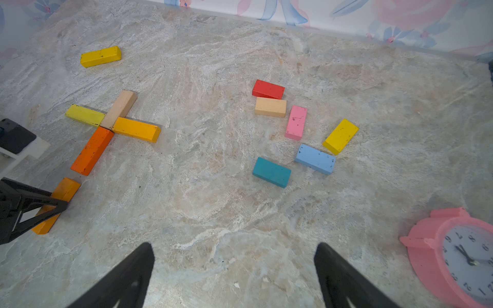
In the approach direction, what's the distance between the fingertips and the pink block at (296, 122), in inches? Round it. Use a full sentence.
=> The remaining forward travel before the fingers are even with the pink block at (296, 122) is 10 in.
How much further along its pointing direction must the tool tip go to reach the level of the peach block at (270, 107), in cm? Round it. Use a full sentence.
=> The fingertips would draw even with the peach block at (270, 107) after a forward move of 28 cm.
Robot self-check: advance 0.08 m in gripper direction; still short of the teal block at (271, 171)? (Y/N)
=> Y.
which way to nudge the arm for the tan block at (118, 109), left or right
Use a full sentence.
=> In this image, the tan block at (118, 109) sits on the gripper's left.
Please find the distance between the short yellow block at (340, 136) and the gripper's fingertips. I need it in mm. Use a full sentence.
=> The Euclidean distance from the gripper fingertips to the short yellow block at (340, 136) is 295 mm.
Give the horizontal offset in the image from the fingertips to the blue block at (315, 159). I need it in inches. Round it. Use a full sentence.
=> Measured left/right from the fingertips, the blue block at (315, 159) sits 5 in right.
